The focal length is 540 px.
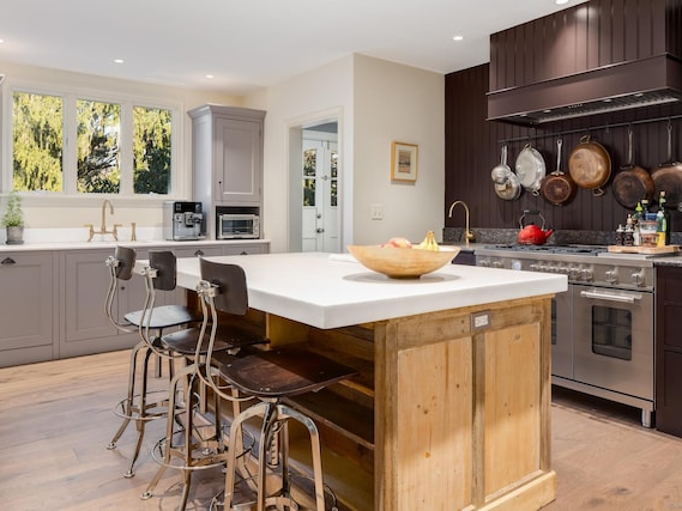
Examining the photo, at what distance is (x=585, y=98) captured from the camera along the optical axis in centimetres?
327

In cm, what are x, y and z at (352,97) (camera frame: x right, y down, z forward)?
(10, -126, 433)

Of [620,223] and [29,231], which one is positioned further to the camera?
[29,231]

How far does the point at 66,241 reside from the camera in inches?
195

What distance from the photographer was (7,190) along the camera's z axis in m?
4.73

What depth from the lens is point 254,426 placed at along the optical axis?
261cm

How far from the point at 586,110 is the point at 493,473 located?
107 inches

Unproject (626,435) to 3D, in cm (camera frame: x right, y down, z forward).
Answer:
(150, 94, 281)

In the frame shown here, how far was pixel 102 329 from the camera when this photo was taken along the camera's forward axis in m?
4.59

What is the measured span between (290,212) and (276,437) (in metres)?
3.44

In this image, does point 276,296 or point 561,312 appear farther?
point 561,312

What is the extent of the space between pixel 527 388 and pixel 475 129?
324cm

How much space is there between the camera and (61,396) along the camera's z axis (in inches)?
137

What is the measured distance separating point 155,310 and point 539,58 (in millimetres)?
2859

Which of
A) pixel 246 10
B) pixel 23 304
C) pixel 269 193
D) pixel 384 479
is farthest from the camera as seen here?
pixel 269 193

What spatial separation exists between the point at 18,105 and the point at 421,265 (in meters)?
4.50

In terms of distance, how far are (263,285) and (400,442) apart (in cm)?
64

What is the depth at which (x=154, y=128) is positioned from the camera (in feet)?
18.0

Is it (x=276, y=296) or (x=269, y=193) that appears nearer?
(x=276, y=296)

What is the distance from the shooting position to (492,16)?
3.54m

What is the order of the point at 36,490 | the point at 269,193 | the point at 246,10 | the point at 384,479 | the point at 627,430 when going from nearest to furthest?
the point at 384,479 → the point at 36,490 → the point at 627,430 → the point at 246,10 → the point at 269,193

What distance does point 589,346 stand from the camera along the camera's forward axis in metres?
3.15

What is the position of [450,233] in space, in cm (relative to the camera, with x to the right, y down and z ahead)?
(100, -20, 496)
